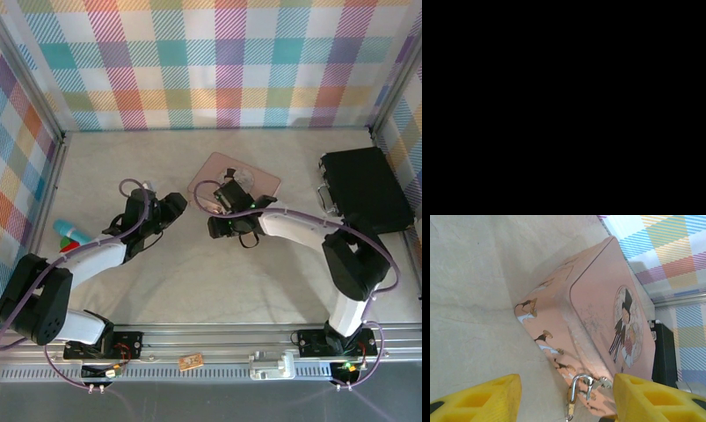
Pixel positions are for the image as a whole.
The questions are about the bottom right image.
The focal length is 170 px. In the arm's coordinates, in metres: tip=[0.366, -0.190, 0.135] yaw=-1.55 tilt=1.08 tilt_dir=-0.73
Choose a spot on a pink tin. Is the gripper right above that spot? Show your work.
Pink tin: pixel (602, 314)
Going straight down, the gripper lands at: (473, 374)
Offset right in the image ≈ 0.093 m
Offset up in the image ≈ 0.063 m
Image right, in the arm's axes = (cos(yaw), sin(yaw)) = (cos(-1.55), sin(-1.55)) = (0.021, -1.000)
Image up, in the arm's axes = (-sin(yaw), cos(yaw)) = (1.000, 0.021)
Move = offset right * image right + offset up * image up = 0.093 * (0.021, -1.000) + 0.063 * (1.000, 0.021) = (0.065, -0.092) m
Goal = tip + move = (0.366, -0.190) + (0.065, -0.092) = (0.431, -0.282) m
Distance to move = sqrt(0.065^2 + (-0.092)^2) = 0.113 m
Lined up (within 0.02 m)? 0.113 >= 0.02, so no
